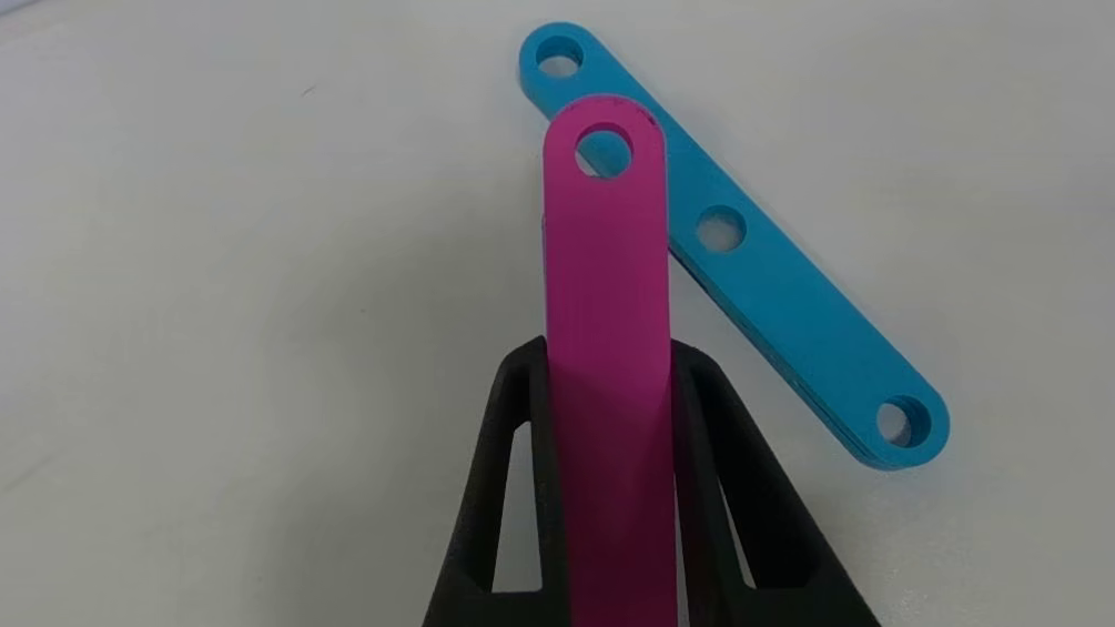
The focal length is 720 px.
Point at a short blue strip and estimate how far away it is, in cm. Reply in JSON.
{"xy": [797, 321], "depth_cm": 13.8}
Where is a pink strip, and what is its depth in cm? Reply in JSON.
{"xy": [607, 333], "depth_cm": 11.5}
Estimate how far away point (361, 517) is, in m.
0.137
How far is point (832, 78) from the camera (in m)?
0.159
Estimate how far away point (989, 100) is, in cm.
15.7
